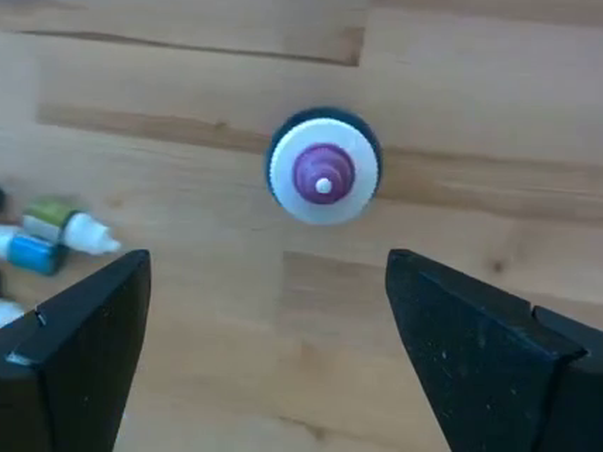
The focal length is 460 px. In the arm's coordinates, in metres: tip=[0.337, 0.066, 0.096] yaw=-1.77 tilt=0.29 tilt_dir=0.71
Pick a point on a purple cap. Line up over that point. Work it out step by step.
Purple cap: pixel (324, 164)
Going straight down, the gripper lands at: (313, 196)
Gap right in the image ≈ 0.009 m
Gap up in the image ≈ 0.026 m
Image right, in the arm's axes = (cos(yaw), sin(yaw)) = (cos(-1.77), sin(-1.77)) = (-0.198, -0.980)
Image up, in the arm's axes = (-sin(yaw), cos(yaw)) = (0.980, -0.198)
Move = gap right * image right + gap up * image up = 0.009 * (-0.198, -0.980) + 0.026 * (0.980, -0.198) = (0.024, -0.014) m
Goal = tip + move = (0.337, 0.066) + (0.024, -0.014) = (0.361, 0.052) m
Distance to move = sqrt(0.024^2 + (-0.014)^2) = 0.028 m
Lined up to begin with (within 0.02 m)? 0.028 >= 0.02, so no
